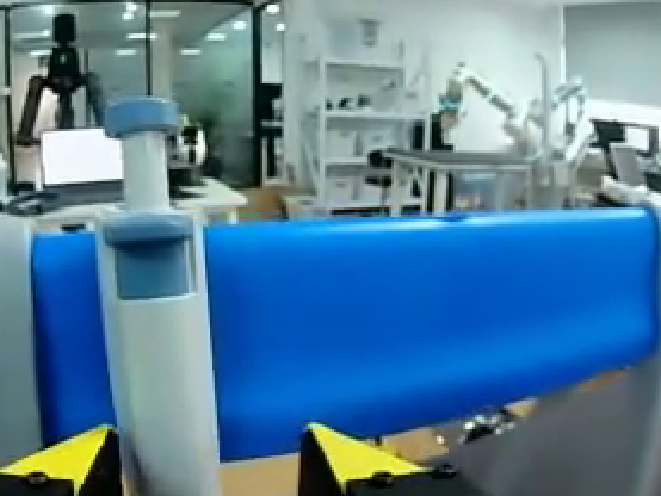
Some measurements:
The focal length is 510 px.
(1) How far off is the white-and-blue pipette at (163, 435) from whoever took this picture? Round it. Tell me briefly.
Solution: Roughly 0.1 m.
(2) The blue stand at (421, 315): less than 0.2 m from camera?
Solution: yes
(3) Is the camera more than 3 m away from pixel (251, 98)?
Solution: yes
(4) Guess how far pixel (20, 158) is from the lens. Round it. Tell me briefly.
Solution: About 4.7 m.
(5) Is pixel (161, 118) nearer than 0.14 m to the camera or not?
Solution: yes
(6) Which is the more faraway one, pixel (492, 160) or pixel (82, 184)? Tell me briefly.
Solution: Pixel (492, 160) is farther.
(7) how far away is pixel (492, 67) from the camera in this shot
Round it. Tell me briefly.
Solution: Around 5.3 m.
